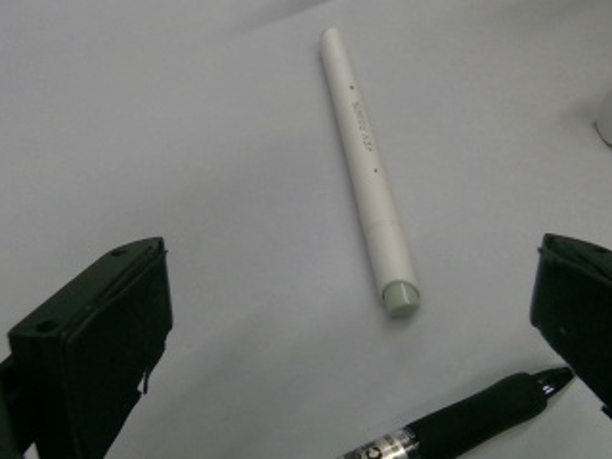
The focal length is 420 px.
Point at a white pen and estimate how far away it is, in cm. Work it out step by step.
Pixel: (371, 173)
Edge pixels: (350, 176), (383, 168)
Size in pixels = sqrt((383 - 350)^2 + (176 - 168)^2) = 34 px
Actual size: about 1.2 cm
Depth = focal length * actual size / size in pixels = 420 * 1.2 / 34 = 14.8 cm
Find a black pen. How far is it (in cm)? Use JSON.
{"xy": [461, 421], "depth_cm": 10.7}
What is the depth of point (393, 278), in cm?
12.7
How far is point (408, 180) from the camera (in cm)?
16.4
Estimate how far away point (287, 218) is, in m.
0.151
